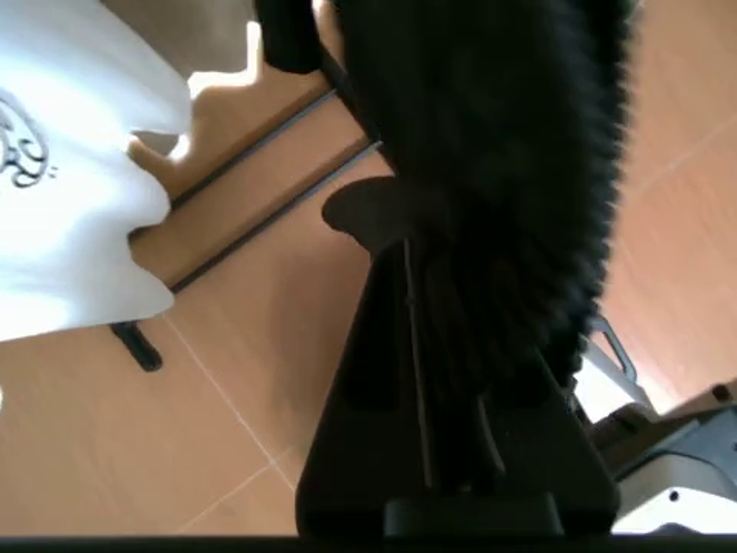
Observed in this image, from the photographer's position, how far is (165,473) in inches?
47.61

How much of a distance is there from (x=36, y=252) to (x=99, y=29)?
28.0cm

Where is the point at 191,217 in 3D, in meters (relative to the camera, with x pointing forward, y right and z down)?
(1.214, -0.419, -0.142)

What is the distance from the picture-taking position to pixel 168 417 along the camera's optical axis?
1.212 m

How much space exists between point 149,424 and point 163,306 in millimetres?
480

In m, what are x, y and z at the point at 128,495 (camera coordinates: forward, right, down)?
(1.207, -0.566, 0.517)

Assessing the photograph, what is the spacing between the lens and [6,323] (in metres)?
0.519

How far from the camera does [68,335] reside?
3.975 ft

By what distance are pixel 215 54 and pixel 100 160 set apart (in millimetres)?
497

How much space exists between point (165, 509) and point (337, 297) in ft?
2.121

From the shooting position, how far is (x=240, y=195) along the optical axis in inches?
47.82

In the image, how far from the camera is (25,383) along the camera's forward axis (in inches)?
47.68

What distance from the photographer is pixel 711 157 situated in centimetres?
121.1

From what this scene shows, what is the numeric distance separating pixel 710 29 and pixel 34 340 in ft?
5.986

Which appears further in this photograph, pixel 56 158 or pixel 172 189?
pixel 172 189

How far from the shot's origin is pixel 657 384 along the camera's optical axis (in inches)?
46.61

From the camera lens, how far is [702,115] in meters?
1.215

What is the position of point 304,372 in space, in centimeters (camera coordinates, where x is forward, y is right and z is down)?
(121.5, -15.0, 22.9)

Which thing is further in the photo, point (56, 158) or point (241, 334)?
point (241, 334)

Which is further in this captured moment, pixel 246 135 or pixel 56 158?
pixel 246 135

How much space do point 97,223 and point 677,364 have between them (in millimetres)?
1259
